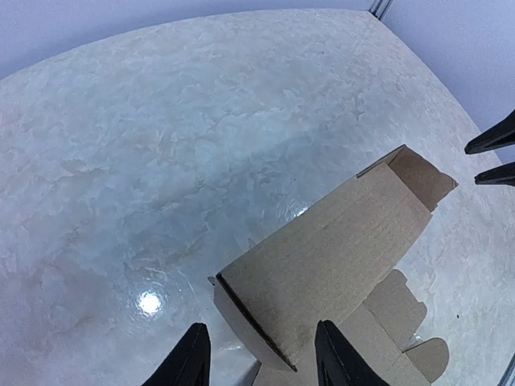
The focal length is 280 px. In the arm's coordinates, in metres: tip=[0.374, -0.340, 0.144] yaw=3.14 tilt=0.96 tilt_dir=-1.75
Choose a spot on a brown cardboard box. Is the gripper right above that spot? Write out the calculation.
Brown cardboard box: pixel (314, 271)
Where the gripper would land: (241, 333)
Gap right in the image ≈ 0.036 m
Gap up in the image ≈ 0.030 m
Image right, in the arm's axes = (cos(yaw), sin(yaw)) = (cos(3.14), sin(3.14)) = (-1.000, 0.002)
Image up, in the arm's axes = (-sin(yaw), cos(yaw)) = (-0.002, -1.000)
Move = gap right * image right + gap up * image up = 0.036 * (-1.000, 0.002) + 0.030 * (-0.002, -1.000) = (-0.036, -0.030) m
Target = tip + move = (0.374, -0.340) + (-0.036, -0.030) = (0.338, -0.370) m
Distance to move = sqrt((-0.036)^2 + (-0.030)^2) = 0.047 m
Lined up (within 0.02 m)? 0.047 >= 0.02, so no
